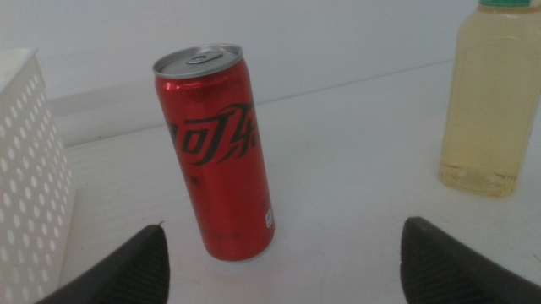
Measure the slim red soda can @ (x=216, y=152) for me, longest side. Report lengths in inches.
5.9 in

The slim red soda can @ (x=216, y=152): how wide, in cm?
5.1 cm

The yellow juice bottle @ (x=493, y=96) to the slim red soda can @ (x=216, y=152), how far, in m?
0.199 m

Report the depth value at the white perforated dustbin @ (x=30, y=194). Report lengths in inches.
10.5 in

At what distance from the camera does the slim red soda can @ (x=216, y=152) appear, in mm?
219 mm

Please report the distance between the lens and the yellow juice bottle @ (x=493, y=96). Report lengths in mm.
272 mm

